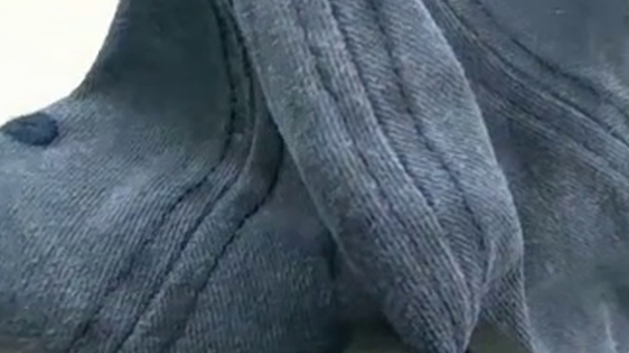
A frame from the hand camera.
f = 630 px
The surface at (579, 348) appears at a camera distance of 5 in.
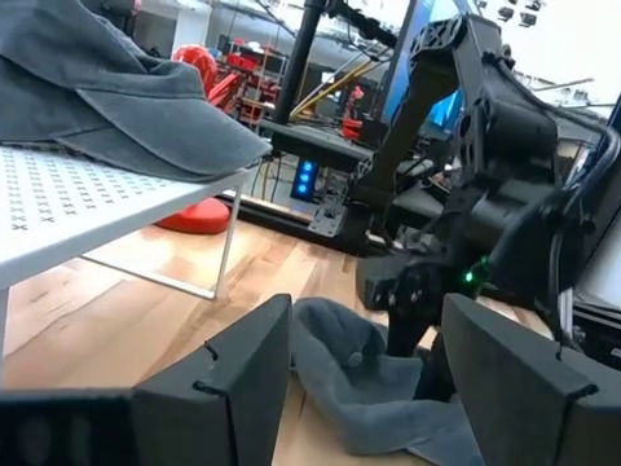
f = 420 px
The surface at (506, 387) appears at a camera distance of 3 in.
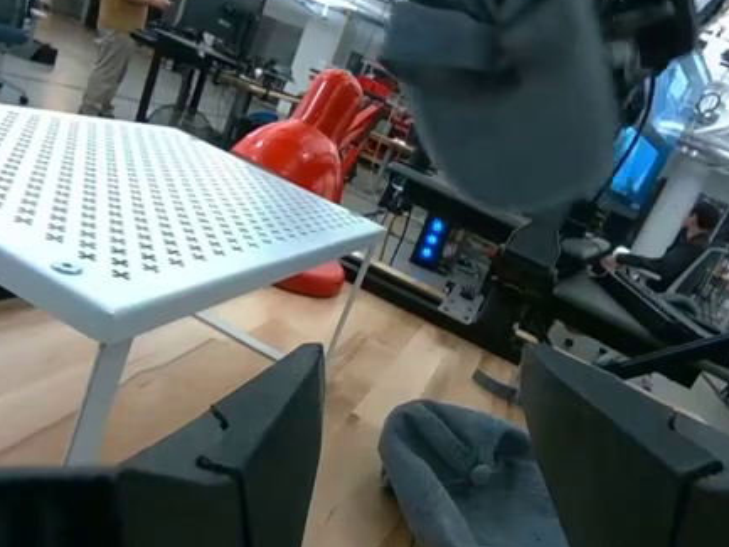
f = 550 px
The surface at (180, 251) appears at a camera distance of 10 in.
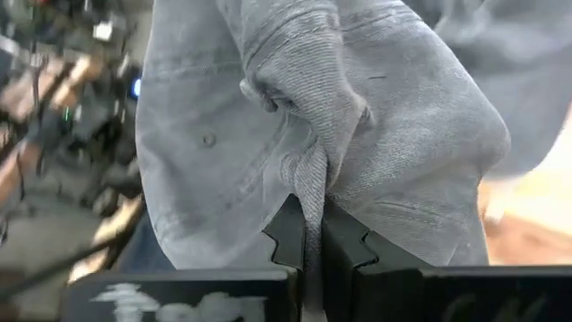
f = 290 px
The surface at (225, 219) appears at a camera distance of 6 in.
